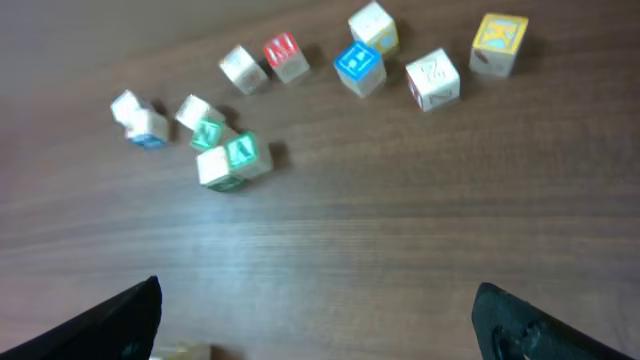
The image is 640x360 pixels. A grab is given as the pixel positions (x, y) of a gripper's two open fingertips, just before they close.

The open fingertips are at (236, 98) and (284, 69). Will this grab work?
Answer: No

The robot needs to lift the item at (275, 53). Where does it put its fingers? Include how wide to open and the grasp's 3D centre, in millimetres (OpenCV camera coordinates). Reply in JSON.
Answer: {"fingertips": [[298, 91], [302, 33]], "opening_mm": 68, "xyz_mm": [-16, -118, 325]}

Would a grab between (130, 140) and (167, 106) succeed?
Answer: Yes

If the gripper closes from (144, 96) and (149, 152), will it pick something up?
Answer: Yes

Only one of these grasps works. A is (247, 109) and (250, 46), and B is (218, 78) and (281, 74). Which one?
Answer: A

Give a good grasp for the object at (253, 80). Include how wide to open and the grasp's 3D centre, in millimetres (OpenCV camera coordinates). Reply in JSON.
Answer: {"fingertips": [[230, 92], [267, 59]], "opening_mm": 52, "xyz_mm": [-72, -109, 344]}

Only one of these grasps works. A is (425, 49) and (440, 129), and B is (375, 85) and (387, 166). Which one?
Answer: A

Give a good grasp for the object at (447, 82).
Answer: [[401, 102], [464, 73]]

